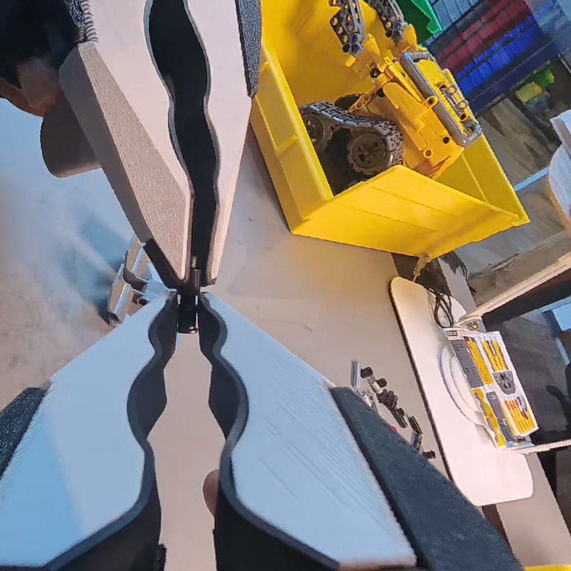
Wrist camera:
The depth at the surface at (412, 556) is 2.6 inches.
The depth at the surface at (54, 402) is 3.2 inches.
The depth at the surface at (539, 434) is 77.4 inches.
The depth at the surface at (467, 458) is 17.4 inches.
The depth at the surface at (72, 197) is 10.1 inches.
The depth at the surface at (511, 449) is 19.1 inches.
The surface at (285, 389) is at a depth of 3.7 inches.
